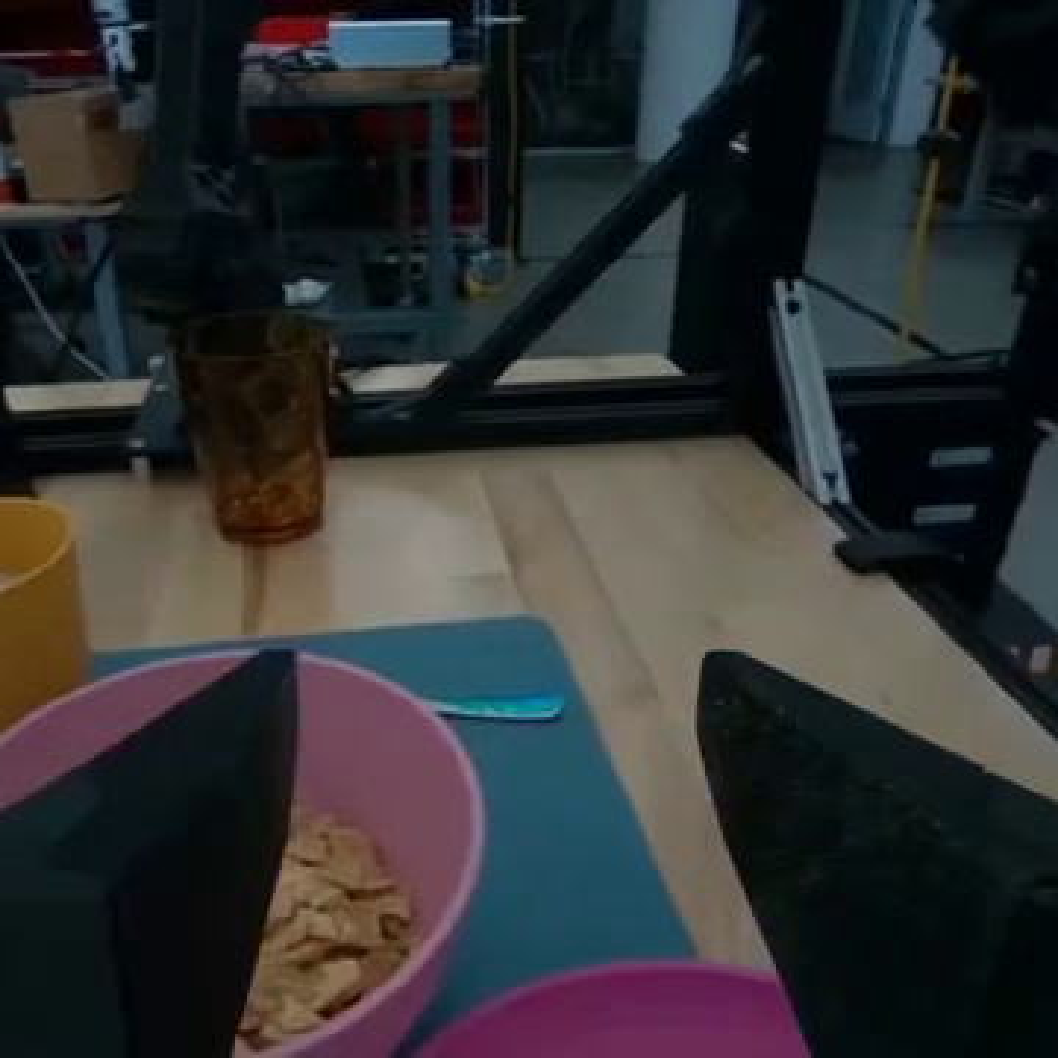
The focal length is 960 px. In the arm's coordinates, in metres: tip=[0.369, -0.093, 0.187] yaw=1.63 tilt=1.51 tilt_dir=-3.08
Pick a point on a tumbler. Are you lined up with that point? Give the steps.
Tumbler: pixel (251, 421)
Going straight down, the gripper lands: below the picture
Error right in the picture: about -0.110 m
Error up in the picture: about 0.406 m
Picture right, in the arm's axes = (cos(yaw), sin(yaw)) = (cos(1.63), sin(1.63)) = (-0.059, 0.998)
Picture up, in the arm's axes = (-sin(yaw), cos(yaw)) = (-0.998, -0.059)
Move = error right * picture right + error up * picture up = -0.110 * (-0.059, 0.998) + 0.406 * (-0.998, -0.059) = (-0.399, -0.134) m
Target = tip + move = (0.369, -0.093) + (-0.399, -0.134) = (-0.030, -0.227) m
Distance to move = sqrt((-0.399)^2 + (-0.134)^2) = 0.421 m
Lined up (within 0.02 m)? 0.421 >= 0.02, so no
